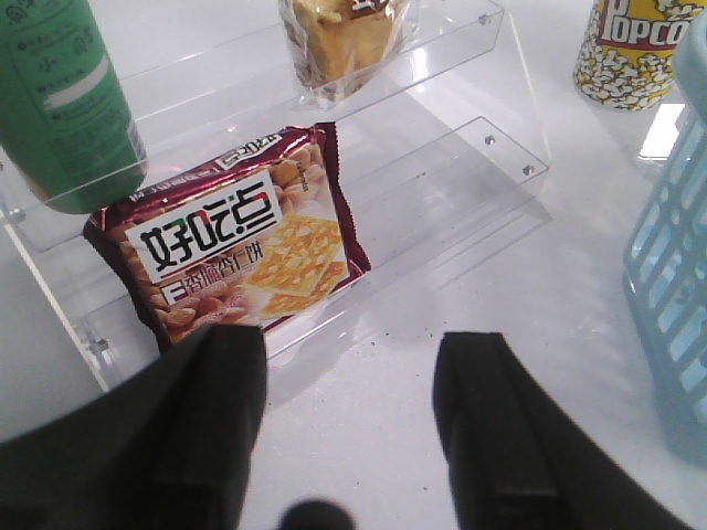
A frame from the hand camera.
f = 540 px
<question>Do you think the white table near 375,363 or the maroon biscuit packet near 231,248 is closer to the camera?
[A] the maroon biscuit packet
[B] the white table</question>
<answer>[A] the maroon biscuit packet</answer>
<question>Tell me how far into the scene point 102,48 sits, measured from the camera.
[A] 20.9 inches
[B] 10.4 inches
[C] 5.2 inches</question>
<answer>[B] 10.4 inches</answer>
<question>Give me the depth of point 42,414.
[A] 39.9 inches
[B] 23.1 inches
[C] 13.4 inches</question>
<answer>[C] 13.4 inches</answer>
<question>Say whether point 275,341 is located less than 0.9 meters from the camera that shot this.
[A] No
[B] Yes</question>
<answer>[B] Yes</answer>
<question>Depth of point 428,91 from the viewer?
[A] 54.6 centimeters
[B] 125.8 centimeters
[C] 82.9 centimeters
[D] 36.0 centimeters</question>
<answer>[A] 54.6 centimeters</answer>
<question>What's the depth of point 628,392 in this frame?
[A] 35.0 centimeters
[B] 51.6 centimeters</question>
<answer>[A] 35.0 centimeters</answer>
